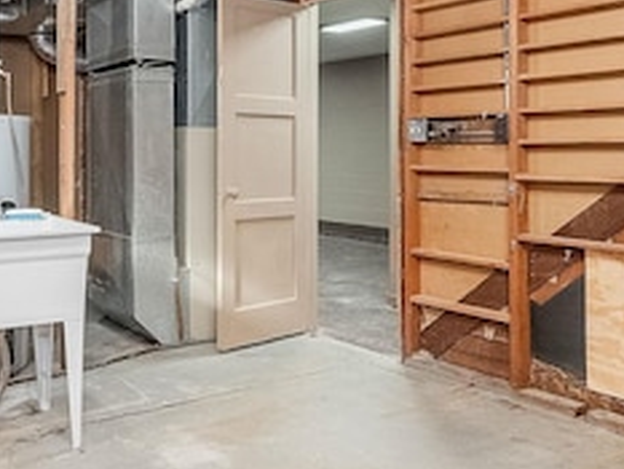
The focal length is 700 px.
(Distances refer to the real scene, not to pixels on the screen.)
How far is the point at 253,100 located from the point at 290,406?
180 cm

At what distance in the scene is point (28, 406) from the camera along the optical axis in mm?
3045

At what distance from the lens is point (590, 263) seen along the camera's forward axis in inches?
134

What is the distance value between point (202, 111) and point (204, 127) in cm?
10

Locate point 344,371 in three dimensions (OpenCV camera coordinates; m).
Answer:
(0.12, 0.71, 3.92)

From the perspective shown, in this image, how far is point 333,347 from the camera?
4.39 meters

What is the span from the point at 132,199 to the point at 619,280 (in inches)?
95.8

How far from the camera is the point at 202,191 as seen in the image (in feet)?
13.7

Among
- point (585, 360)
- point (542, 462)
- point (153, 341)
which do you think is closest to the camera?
point (542, 462)

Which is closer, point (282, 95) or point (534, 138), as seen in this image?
point (534, 138)

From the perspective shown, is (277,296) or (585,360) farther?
(277,296)

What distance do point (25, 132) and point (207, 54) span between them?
133 cm

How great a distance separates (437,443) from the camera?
3.03m

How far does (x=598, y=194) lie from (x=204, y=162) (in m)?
2.05

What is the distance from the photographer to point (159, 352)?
4.04 m

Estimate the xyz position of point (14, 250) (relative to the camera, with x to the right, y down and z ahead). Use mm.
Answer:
(-1121, 62, 2450)

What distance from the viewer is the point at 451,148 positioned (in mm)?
3915

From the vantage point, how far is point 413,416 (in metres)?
3.31

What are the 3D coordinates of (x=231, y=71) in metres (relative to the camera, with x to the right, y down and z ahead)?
(-0.50, -0.97, 4.01)

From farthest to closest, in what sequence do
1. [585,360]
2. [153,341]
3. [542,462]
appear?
1. [153,341]
2. [585,360]
3. [542,462]

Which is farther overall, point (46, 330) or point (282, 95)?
point (282, 95)

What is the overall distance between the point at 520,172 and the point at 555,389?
1.01 m

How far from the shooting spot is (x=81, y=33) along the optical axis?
4.43 meters
